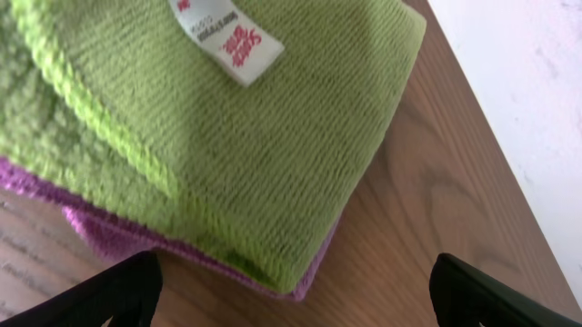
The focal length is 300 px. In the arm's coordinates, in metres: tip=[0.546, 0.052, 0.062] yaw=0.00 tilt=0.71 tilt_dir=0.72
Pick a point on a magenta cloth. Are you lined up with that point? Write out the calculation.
Magenta cloth: pixel (115, 236)
Where the gripper would land if it went straight down: (219, 226)
Gap right in the image ≈ -0.047 m
Gap up in the image ≈ 0.005 m, after correcting for the viewing angle (in raw pixels, the point is below the landing spot)
Image right, in the arm's axes = (cos(yaw), sin(yaw)) = (cos(0.00), sin(0.00)) = (1.000, 0.000)
Image up, in the arm's axes = (-sin(yaw), cos(yaw)) = (0.000, 1.000)
Move = gap right × image right + gap up × image up = -0.047 × (1.000, 0.000) + 0.005 × (0.000, 1.000) = (-0.047, 0.005) m
New position = tip + move = (0.546, 0.052) + (-0.047, 0.005) = (0.499, 0.057) m
Length of the move = √((-0.047)² + 0.005²) = 0.047 m
Lined up (within 0.02 m)? 0.047 ≥ 0.02, so no
